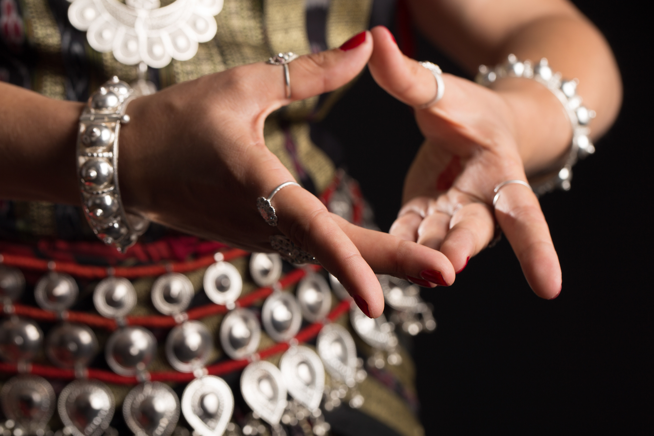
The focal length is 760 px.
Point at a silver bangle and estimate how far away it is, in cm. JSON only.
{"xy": [106, 166], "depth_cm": 31.1}
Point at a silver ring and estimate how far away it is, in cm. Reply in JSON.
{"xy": [439, 83], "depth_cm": 33.3}
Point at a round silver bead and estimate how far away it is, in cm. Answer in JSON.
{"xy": [189, 346], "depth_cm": 39.0}
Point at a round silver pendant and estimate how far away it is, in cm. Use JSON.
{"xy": [303, 376], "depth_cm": 41.8}
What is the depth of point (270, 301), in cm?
41.6
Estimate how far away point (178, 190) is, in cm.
31.6
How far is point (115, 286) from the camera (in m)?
0.389
